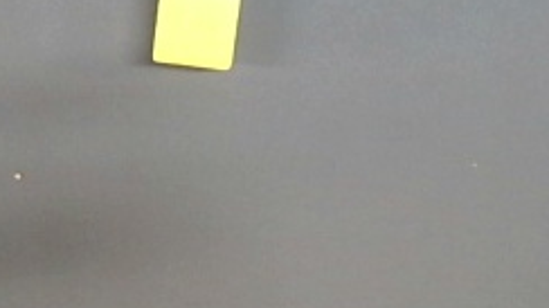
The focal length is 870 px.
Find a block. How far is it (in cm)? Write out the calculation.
Location: (196, 23)
Endpoints: (155, 21), (236, 30)
Apparent size = sqrt((236 - 155)^2 + (30 - 21)^2) = 81 px
Real size: about 5.0 cm
Distance from the camera = focal length * real size / apparent size = 870 * 5.0 / 81 = 53.7 cm
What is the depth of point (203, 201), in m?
0.599
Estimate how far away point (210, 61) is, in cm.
54.6
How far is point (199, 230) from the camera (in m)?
0.604
